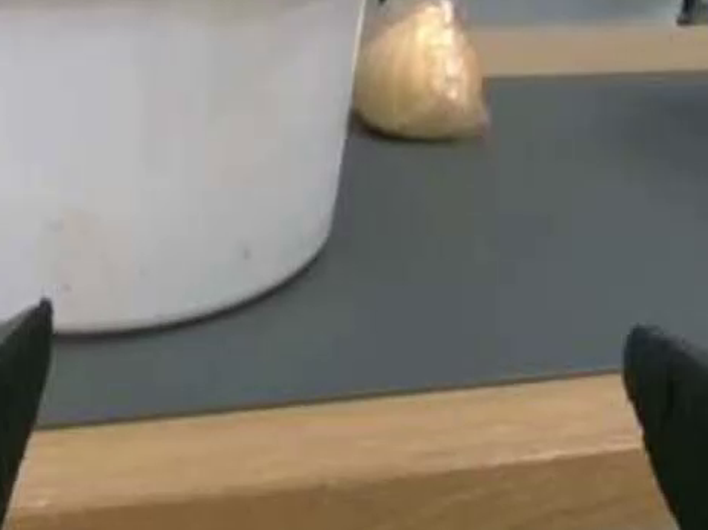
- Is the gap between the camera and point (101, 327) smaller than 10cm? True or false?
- false
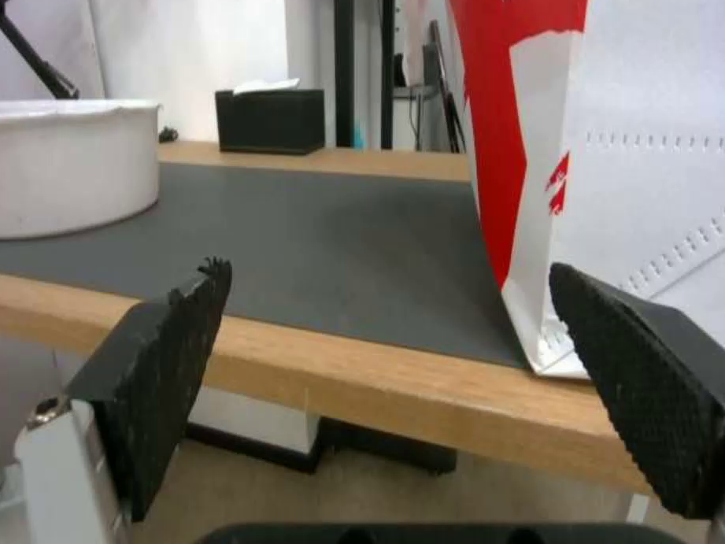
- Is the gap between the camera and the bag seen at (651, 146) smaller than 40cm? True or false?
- true
